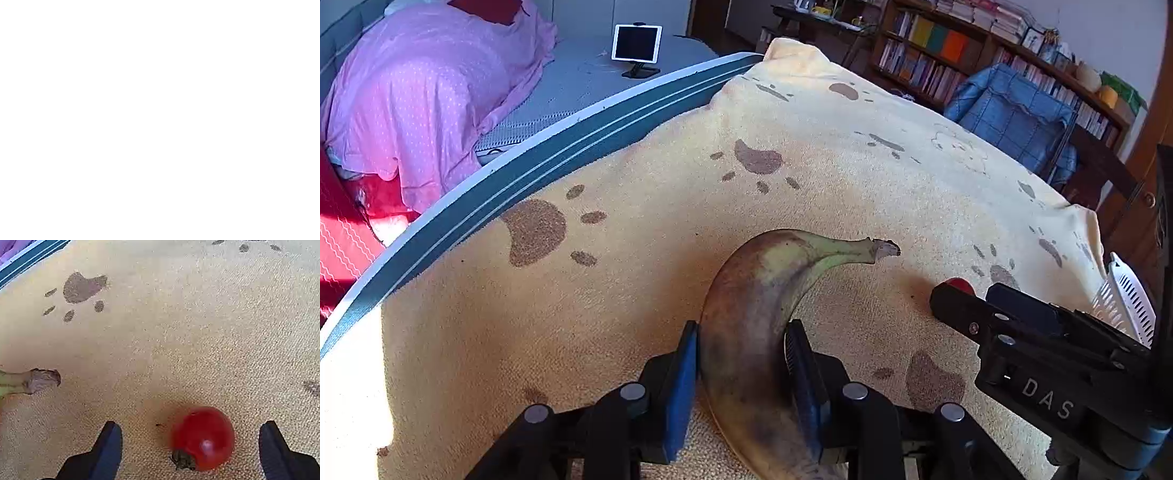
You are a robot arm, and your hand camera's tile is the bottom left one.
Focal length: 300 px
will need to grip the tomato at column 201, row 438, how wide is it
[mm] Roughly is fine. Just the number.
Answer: 28
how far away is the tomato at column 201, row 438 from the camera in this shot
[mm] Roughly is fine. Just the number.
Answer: 123
